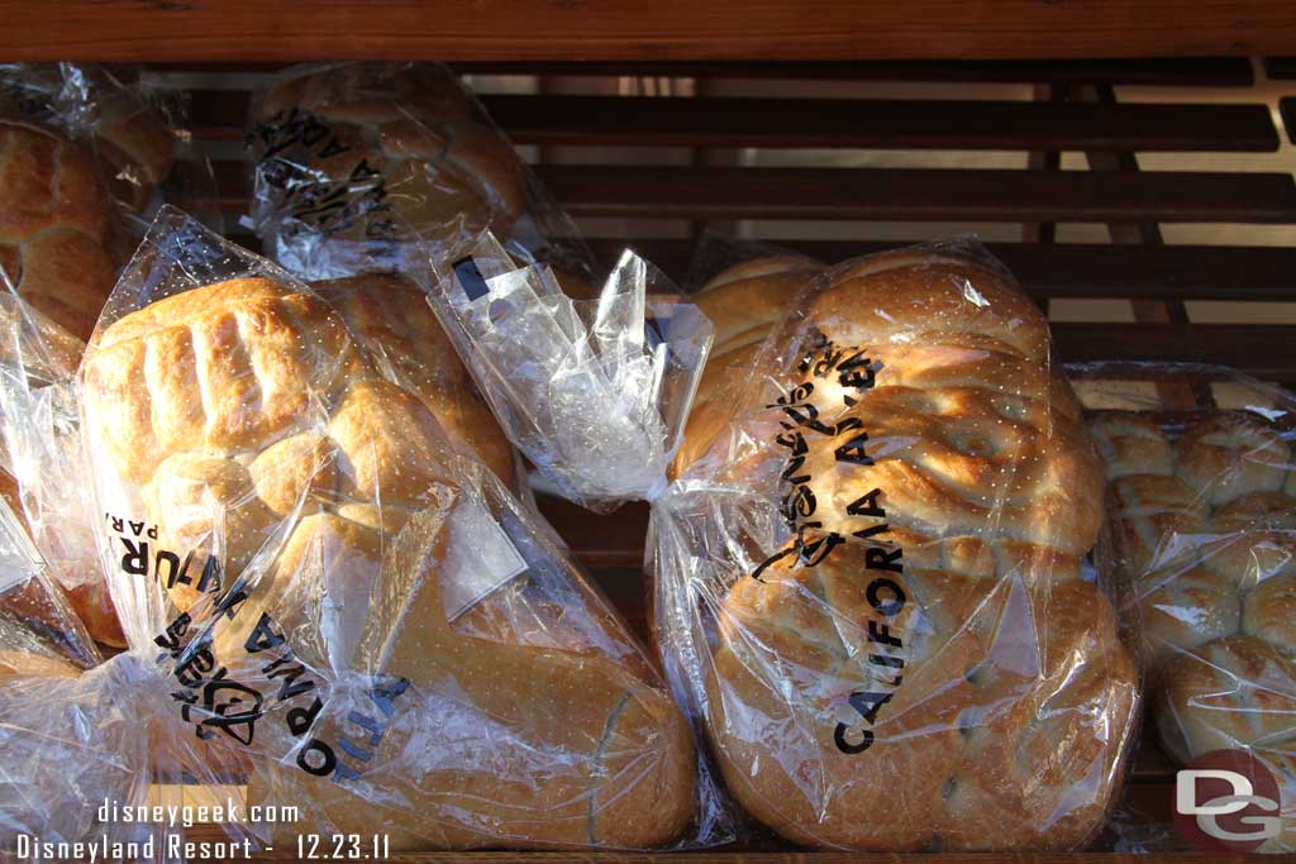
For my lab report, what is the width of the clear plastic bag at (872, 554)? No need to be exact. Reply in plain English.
Close to 21 cm.
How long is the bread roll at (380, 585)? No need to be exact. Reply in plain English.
Approximately 29 cm.
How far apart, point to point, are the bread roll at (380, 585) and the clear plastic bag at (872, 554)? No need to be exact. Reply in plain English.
Looks like 20 cm.
